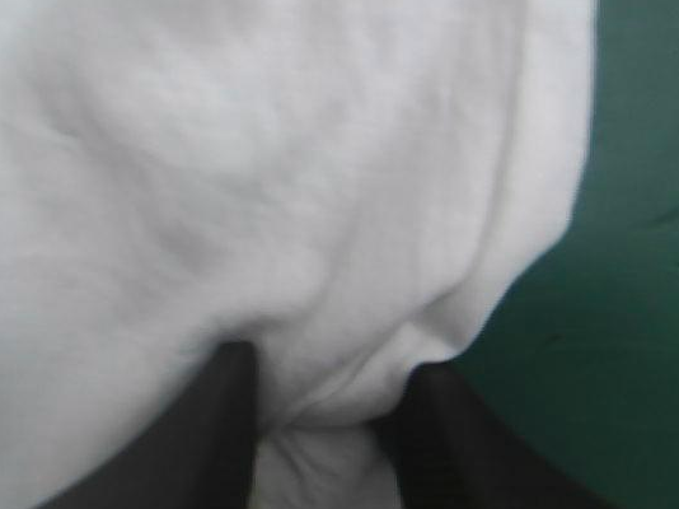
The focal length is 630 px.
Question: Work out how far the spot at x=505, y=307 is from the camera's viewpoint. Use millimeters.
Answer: 105mm.

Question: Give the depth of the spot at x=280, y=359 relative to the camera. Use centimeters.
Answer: 10.9cm.

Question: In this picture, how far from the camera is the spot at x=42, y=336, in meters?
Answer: 0.107m.

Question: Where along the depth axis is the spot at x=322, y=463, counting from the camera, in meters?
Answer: 0.117m.

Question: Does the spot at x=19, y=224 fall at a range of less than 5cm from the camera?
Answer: No.

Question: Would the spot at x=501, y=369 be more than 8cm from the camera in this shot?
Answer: Yes.

